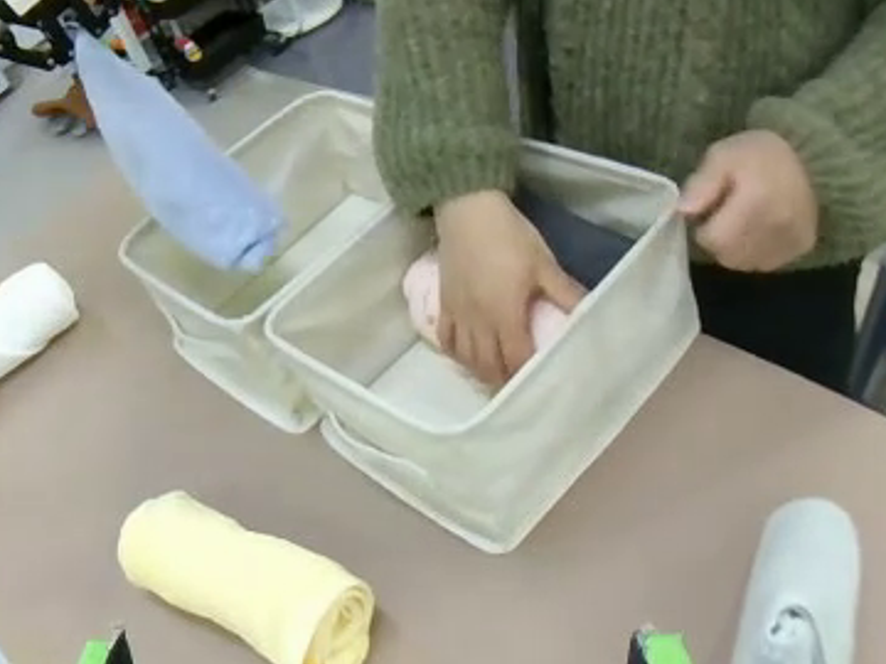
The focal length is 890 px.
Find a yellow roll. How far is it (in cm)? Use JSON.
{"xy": [299, 608], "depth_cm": 57.7}
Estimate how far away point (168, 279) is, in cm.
87.3
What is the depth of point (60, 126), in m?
3.429
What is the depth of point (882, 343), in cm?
132.7
